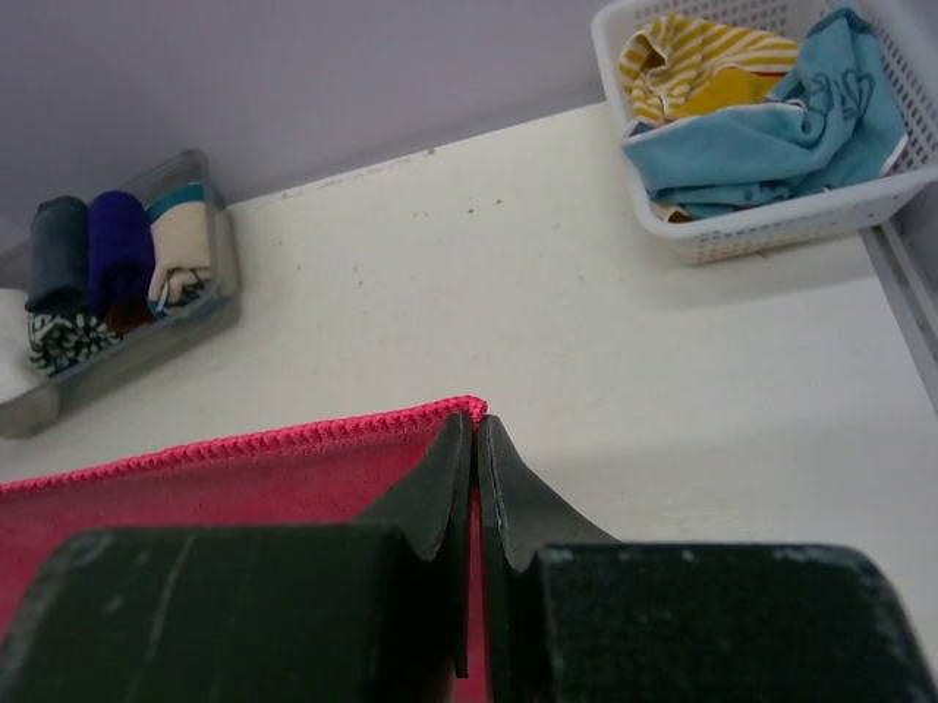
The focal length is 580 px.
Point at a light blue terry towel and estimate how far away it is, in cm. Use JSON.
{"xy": [828, 131], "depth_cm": 50.6}
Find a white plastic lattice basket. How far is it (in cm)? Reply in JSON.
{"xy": [847, 208], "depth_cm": 48.3}
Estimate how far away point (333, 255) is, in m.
0.749
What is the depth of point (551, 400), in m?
0.559
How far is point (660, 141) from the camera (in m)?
0.496
